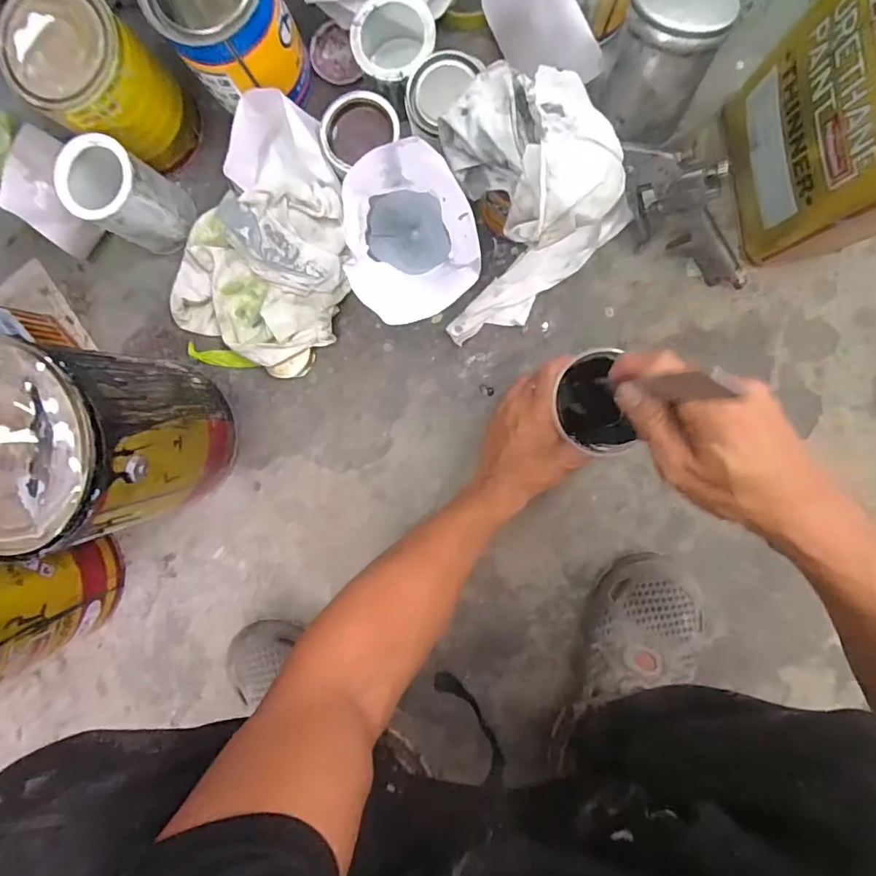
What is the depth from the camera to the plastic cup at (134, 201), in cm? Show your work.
Edge pixels: (56, 158), (192, 226)
Physical span across the view ~ 14.9 cm
Span in pixels = sqrt((192 - 56)**2 + (226 - 158)**2) = 152 px
Focal length ~ 520 px
Distance = focal length * physical span / span in pixels = 520 * 14.9 / 152 = 51.0 cm
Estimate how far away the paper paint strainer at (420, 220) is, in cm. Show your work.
Edge pixels: (409, 137), (409, 324)
Physical span across the view ~ 14.7 cm
Span in pixels = 324 - 137 = 187 px
Distance = focal length * physical span / span in pixels = 520 * 14.7 / 187 = 40.9 cm
